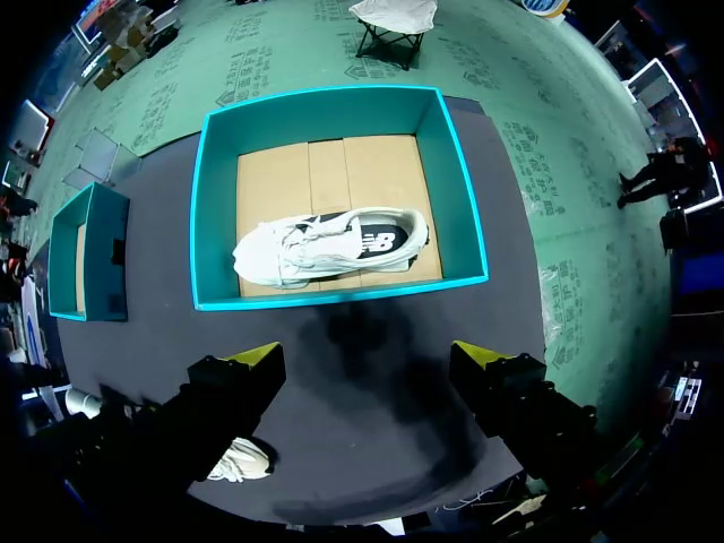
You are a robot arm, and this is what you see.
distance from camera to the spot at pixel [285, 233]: 31.1 cm
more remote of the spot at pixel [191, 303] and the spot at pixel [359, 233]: the spot at pixel [191, 303]
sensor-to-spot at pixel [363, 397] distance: 37.2 cm
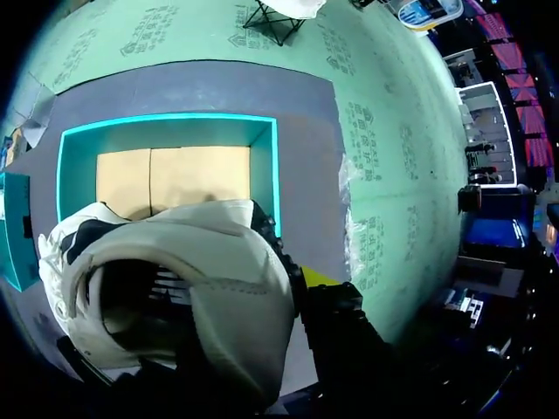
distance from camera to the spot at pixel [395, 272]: 186.4 cm
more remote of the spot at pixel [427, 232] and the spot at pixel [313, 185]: the spot at pixel [427, 232]
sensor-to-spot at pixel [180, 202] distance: 32.0 cm
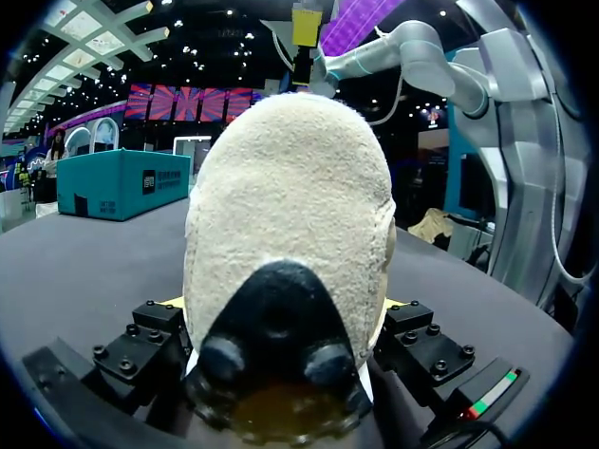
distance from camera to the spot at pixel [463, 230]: 84.1 cm
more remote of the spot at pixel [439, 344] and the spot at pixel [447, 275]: the spot at pixel [447, 275]
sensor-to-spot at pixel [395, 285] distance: 19.1 cm
